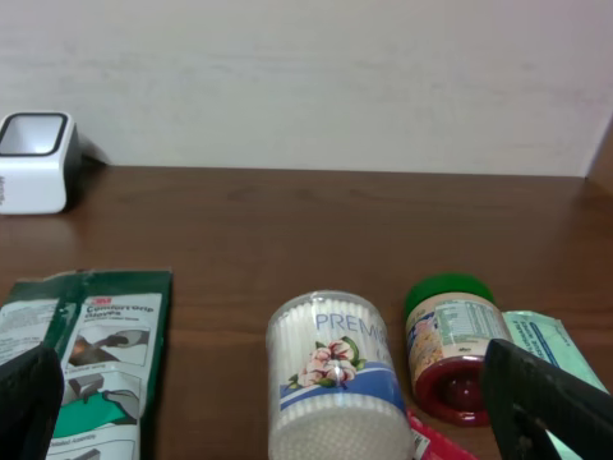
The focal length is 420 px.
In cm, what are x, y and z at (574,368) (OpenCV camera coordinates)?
(18.5, 9.6, 30.6)

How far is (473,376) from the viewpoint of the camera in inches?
10.02

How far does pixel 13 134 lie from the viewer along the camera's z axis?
0.441 meters

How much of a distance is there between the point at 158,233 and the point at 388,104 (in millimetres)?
364

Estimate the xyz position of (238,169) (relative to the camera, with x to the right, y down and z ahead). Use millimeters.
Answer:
(-102, -90, 606)

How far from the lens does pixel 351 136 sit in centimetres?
61.1

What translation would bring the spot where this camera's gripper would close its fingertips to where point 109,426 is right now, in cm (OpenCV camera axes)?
(-10.1, 7.6, 12.7)

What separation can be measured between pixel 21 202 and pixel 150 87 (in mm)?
220

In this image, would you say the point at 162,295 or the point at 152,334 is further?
the point at 162,295

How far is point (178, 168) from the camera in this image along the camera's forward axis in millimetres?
592

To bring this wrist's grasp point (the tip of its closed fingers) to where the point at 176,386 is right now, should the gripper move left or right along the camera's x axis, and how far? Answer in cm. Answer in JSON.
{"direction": "left", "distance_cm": 8.0}

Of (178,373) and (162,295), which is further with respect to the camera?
(162,295)

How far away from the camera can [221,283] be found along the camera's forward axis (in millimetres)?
382

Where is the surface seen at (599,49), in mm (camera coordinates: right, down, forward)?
(392, -244, 595)

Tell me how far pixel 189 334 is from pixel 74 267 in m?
0.146

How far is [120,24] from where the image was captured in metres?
0.494

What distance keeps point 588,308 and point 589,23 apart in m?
0.394

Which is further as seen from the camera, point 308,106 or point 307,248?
point 308,106

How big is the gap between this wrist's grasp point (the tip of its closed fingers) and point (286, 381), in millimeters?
136

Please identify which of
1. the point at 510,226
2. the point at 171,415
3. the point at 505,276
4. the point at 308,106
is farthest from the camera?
the point at 308,106

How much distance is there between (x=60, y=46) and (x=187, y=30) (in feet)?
0.539

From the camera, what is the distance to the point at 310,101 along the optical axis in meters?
0.577

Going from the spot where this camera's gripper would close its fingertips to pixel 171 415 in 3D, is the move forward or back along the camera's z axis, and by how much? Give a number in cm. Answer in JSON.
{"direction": "forward", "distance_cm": 16.6}

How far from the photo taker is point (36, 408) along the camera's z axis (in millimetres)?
78

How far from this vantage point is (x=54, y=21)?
481mm

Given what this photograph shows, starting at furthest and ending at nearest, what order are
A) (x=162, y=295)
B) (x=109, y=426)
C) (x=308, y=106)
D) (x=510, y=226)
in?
(x=308, y=106) > (x=510, y=226) > (x=162, y=295) > (x=109, y=426)

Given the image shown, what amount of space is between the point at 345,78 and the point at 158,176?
289mm
